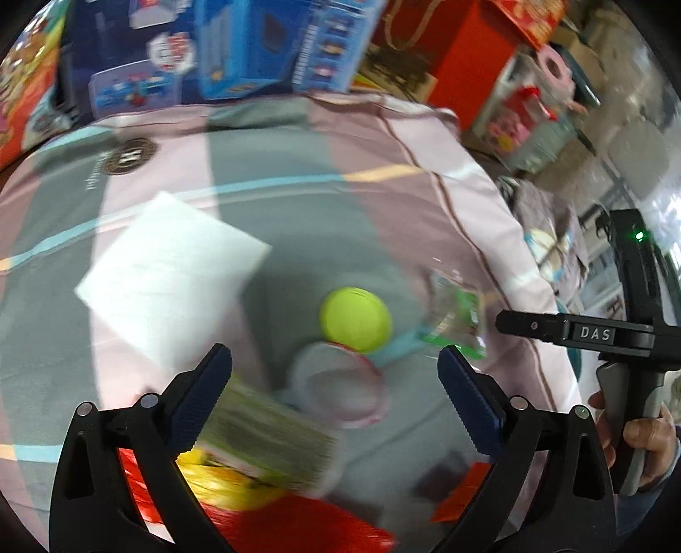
Need depth of the spot at pixel column 433, row 182 from the camera. In cm, please. Answer: 33.6 cm.
What depth would a depth sensor at the camera report for the spot at pixel column 473, row 225, in cm? Answer: 33.6 cm.
Quick one: the spot at pixel column 416, row 67 nearer the lens than the spot at pixel column 308, row 133? Yes or no? Answer: No.
what depth is the spot at pixel column 247, row 398 at
In cm, please. Answer: 11.7 cm.
